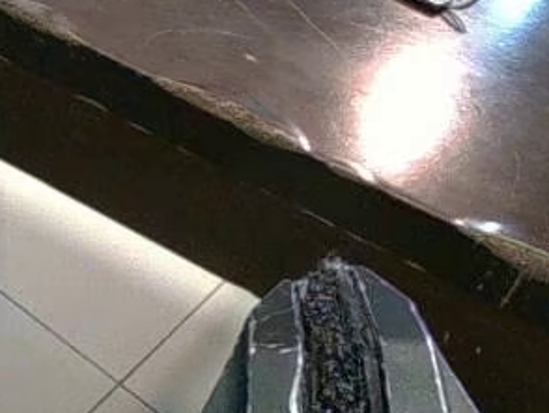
Q1. How much farther away does point (536, 64) sit than point (299, 107)? Round it.
A1. 6 cm

Q2. How much farther away does point (452, 157) sit than point (355, 311)? Round it.
A2. 11 cm

Q3. what depth is point (73, 107) at
Round it.
A3. 21 cm

Q4. What's the depth of point (124, 193) in this frame? Round it.
A4. 22 cm

